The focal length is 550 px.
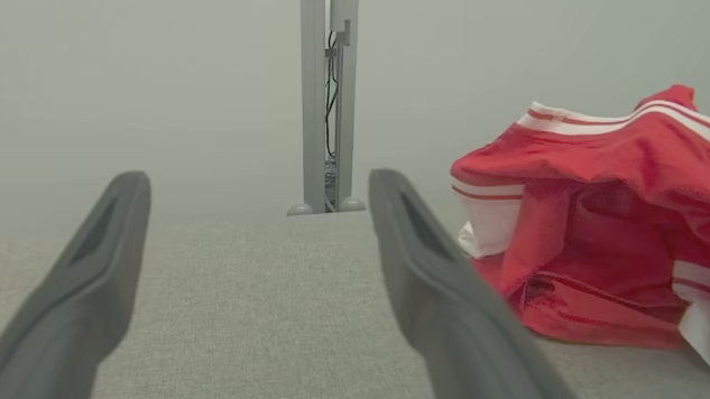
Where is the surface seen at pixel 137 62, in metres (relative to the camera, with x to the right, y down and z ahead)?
(-0.274, -0.174, 0.652)

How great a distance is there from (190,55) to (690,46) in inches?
26.47

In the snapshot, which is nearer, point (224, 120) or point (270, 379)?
point (270, 379)

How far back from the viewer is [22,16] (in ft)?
1.961

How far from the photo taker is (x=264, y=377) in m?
0.302

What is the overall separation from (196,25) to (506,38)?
40.6 cm

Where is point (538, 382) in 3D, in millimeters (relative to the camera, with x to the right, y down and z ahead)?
(21, 21, 70)

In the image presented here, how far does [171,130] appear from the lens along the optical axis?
0.696 m

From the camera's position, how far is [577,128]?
1.066ft

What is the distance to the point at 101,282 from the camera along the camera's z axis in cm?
7.7

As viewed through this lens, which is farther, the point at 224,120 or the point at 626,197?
the point at 224,120

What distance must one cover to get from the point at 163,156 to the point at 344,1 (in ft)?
1.034

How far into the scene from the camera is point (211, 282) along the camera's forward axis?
383mm

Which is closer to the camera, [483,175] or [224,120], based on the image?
[483,175]

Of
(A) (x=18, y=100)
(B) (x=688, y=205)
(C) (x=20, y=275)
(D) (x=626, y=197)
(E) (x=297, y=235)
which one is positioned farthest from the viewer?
(A) (x=18, y=100)

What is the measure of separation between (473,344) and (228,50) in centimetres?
65.6

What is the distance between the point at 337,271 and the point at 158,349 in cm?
13.8

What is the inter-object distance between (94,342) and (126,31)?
652 mm

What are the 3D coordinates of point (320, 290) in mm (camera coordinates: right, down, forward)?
(-24, 62, 379)

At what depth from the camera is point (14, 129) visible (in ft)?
2.134

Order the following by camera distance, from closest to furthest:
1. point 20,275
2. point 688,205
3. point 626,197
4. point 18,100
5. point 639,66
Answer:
point 688,205 < point 626,197 < point 20,275 < point 18,100 < point 639,66

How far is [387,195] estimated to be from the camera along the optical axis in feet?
0.325

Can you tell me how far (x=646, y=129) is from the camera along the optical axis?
0.953 ft
